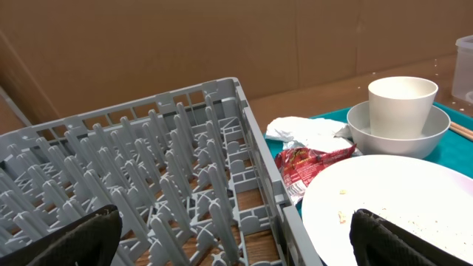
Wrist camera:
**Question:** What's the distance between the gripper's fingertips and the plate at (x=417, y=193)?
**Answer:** About 270 mm.

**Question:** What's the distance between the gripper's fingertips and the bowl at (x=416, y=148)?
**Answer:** About 291 mm.

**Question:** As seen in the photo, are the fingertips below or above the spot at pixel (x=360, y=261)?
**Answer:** Above.

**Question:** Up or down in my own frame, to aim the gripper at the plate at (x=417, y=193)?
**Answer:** Down.

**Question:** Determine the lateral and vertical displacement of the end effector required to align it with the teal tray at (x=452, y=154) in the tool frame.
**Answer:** 283 mm right / 89 mm down.

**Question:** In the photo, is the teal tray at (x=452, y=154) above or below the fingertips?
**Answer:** Above.

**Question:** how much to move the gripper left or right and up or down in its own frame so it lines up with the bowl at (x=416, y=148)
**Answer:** 217 mm right / 70 mm down.

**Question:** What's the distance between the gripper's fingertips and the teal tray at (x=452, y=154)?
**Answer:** About 357 mm.

